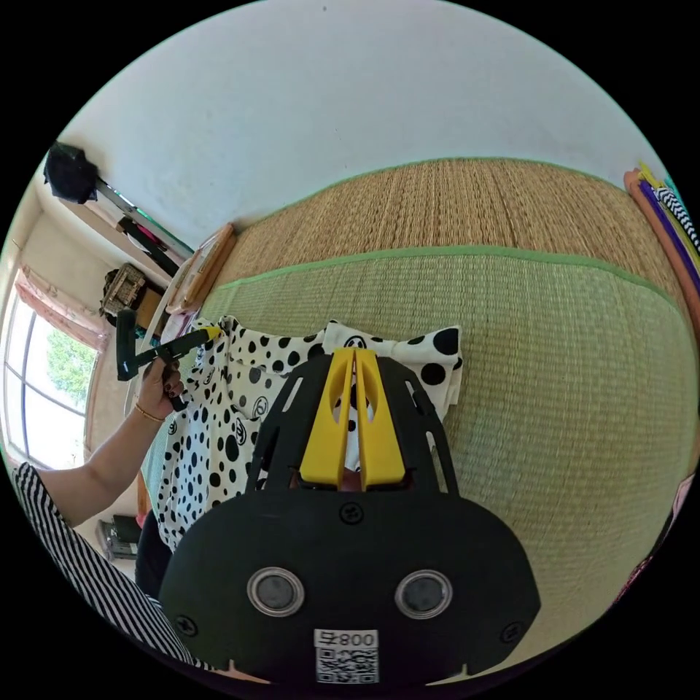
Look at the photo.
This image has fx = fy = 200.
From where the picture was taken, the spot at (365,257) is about 23.2 cm away.
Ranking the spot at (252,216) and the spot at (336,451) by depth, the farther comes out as the spot at (252,216).
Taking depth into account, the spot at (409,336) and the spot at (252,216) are 62.5 cm apart.
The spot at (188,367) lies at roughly 39.9 cm from the camera.
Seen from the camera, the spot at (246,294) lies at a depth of 35.2 cm.
